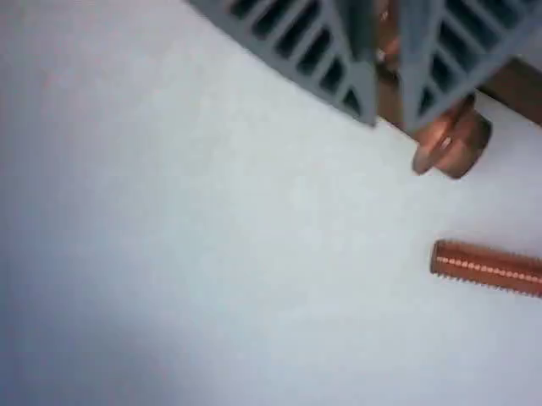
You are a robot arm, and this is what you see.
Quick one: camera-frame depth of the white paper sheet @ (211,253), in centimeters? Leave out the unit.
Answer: 18.7
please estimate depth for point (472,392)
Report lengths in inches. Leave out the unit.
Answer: 6.3
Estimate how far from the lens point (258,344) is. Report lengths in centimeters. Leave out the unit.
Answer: 16.8
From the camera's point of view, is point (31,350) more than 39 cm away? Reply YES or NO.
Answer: NO
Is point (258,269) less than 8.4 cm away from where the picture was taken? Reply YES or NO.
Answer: NO
